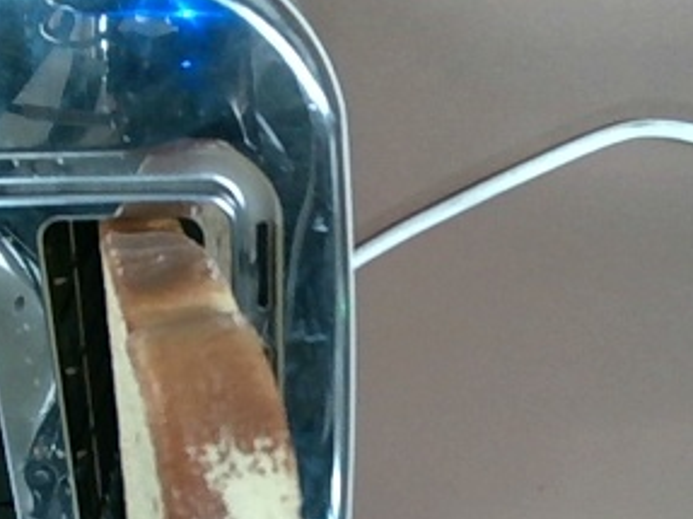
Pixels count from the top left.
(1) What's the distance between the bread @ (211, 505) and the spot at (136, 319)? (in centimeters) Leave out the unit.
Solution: 3.4
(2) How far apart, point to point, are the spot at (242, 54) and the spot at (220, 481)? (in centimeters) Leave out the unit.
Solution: 10.5
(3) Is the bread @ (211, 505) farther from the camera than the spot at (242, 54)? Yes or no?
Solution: no
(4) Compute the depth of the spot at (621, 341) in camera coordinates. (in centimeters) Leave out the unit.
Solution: 43.6
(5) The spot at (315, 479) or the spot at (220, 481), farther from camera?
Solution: spot at (315, 479)
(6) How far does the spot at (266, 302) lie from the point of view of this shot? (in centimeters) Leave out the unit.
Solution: 21.8
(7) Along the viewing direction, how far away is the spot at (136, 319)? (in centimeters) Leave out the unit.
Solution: 13.9
